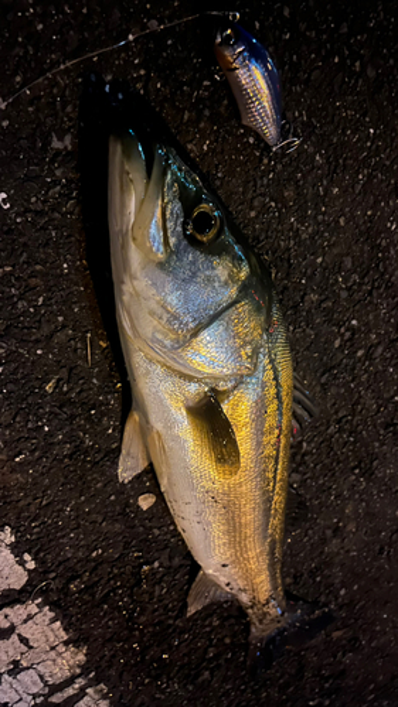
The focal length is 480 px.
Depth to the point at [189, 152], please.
Around 31.3 cm.
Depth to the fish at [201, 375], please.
Around 27.6 cm.
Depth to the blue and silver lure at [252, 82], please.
Around 30.1 cm.
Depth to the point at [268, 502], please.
Around 31.9 cm.
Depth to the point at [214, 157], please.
Around 32.0 cm.
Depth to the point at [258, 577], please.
Around 34.6 cm.
